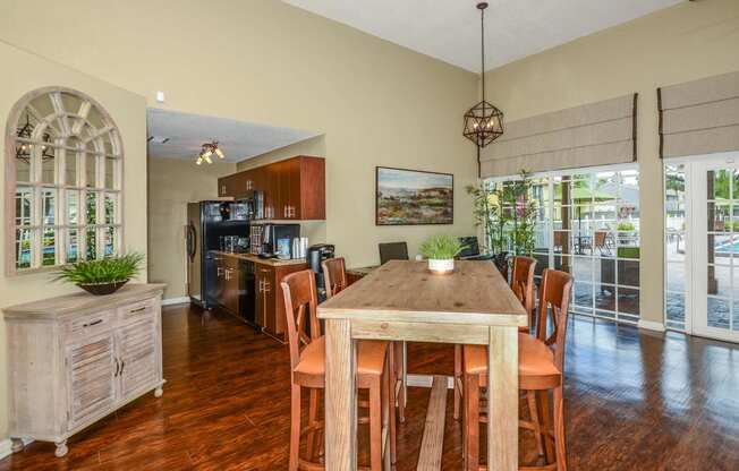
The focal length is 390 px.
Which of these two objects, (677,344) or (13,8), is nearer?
(13,8)

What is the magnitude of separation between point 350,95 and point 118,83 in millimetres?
2551

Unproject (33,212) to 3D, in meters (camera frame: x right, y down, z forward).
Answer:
(-2.20, -0.15, 2.52)

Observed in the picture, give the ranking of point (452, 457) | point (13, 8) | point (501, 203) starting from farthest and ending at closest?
point (501, 203) → point (13, 8) → point (452, 457)

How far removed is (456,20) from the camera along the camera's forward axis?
15.6ft

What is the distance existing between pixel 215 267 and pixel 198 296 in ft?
2.14

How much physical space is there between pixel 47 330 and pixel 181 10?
299cm

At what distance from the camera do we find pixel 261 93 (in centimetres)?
415

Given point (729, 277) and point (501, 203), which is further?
point (501, 203)

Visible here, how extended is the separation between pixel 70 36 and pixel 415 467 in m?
3.95

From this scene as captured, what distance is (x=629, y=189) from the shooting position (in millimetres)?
4992

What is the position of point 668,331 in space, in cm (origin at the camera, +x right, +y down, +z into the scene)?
(361, 116, 466)

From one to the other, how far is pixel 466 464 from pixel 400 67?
5.02 meters

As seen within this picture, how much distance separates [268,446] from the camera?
2350 mm

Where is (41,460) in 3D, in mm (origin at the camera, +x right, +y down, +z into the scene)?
(-1917, 1315, 2252)

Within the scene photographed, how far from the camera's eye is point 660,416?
2.64m

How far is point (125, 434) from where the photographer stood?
2.51 metres

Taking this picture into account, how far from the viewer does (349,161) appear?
16.1ft

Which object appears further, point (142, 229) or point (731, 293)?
point (731, 293)

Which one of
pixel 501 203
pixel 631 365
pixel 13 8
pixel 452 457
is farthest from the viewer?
pixel 501 203

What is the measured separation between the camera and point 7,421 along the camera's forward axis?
2.31 m

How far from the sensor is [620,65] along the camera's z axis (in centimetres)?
491

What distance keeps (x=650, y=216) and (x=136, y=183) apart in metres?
5.62
